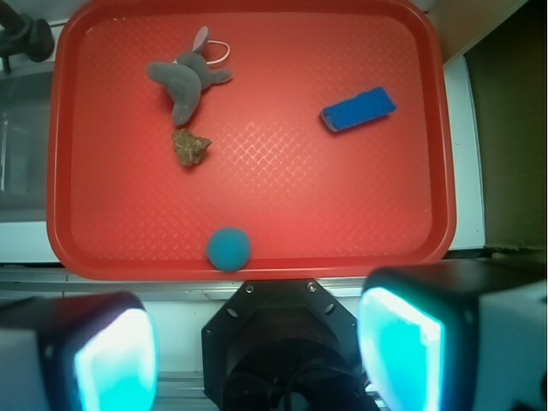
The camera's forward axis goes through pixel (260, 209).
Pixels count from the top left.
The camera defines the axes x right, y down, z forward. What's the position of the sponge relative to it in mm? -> 100, -102, 281
